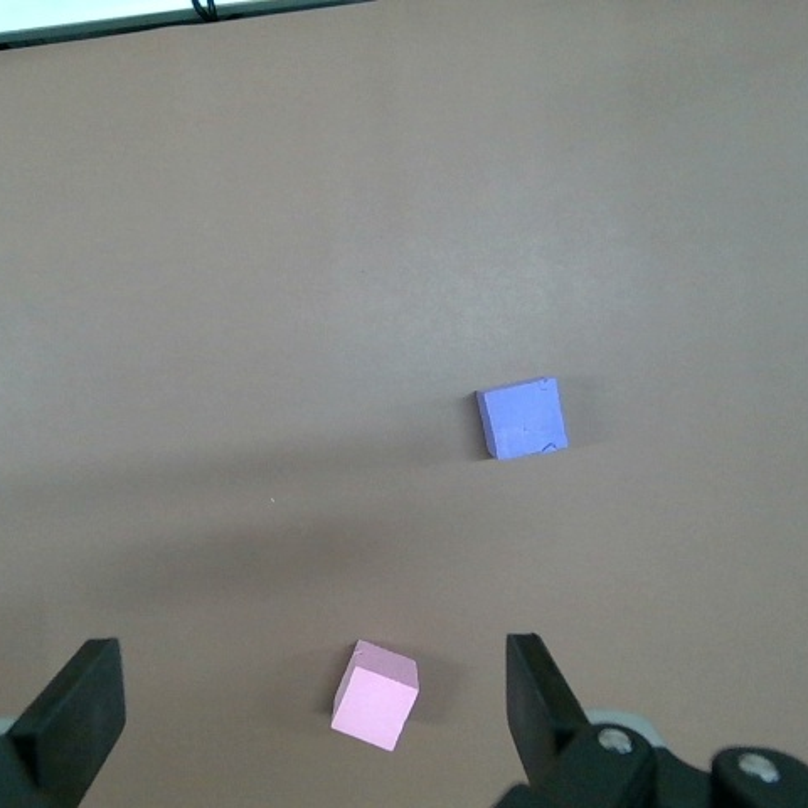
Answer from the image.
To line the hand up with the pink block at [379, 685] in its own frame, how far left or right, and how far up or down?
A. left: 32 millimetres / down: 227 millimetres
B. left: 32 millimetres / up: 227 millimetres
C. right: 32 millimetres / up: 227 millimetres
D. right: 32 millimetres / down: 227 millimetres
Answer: D
